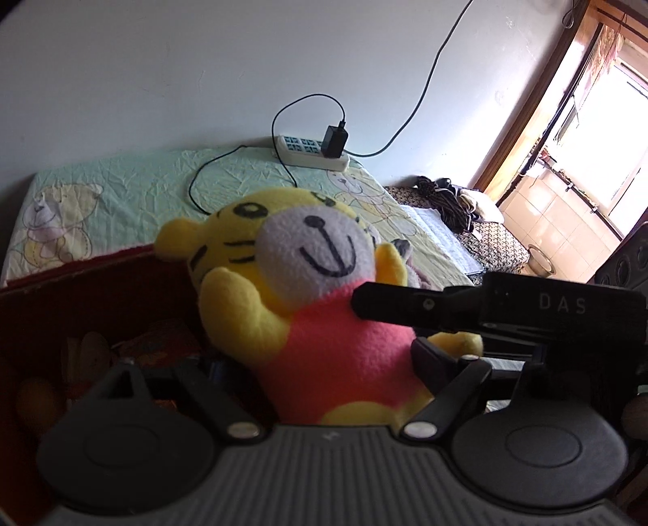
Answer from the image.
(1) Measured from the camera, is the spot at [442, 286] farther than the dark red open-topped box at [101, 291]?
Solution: Yes.
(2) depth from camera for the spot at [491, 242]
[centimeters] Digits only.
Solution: 107.1
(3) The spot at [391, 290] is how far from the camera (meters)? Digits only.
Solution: 0.140
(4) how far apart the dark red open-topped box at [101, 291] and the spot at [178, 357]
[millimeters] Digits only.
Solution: 85
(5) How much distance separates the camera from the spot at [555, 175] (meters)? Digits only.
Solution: 1.951
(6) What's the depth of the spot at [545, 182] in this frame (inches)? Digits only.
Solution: 80.6
